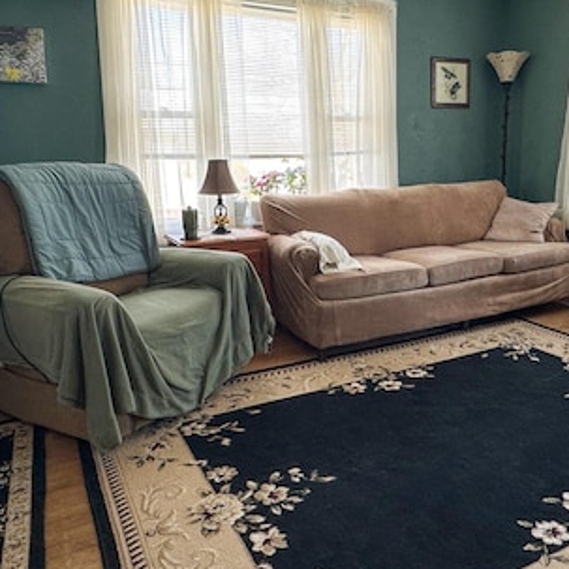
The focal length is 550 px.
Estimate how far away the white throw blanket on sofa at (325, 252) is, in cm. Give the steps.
Opposite edges: (294, 234), (363, 269)
Real span ≈ 45.2 cm
Span in pixels = √((363 - 294)² + (269 - 234)²) = 77 px
Depth = focal length × real span / span in pixels = 550 × 45.2 / 77 = 322.9 cm
